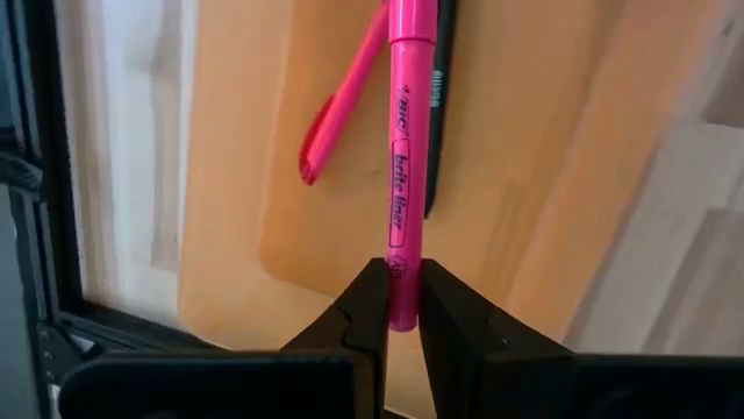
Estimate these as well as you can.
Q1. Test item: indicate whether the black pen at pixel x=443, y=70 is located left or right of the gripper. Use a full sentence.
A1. To reach the black pen at pixel x=443, y=70, the hand has to go right.

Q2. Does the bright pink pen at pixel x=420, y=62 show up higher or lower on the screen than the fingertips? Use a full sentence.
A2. In the photo, the bright pink pen at pixel x=420, y=62 appears higher than the fingertips.

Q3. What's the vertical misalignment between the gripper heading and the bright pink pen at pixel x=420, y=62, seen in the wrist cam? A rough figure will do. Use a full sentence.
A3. In the gripper's frame, the bright pink pen at pixel x=420, y=62 sits relative to its pointing line, up or down, at 0.06 meters up.

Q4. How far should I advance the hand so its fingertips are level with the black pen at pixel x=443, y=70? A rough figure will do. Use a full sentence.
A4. Counting only the direction the gripper points, the black pen at pixel x=443, y=70 is ahead of the jaw tips by 0.11 meters.

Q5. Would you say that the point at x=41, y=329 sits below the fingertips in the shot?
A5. Yes.

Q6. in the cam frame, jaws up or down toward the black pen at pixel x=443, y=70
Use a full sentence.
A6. To be aimed dead at the black pen at pixel x=443, y=70, I should move in my camera view up.

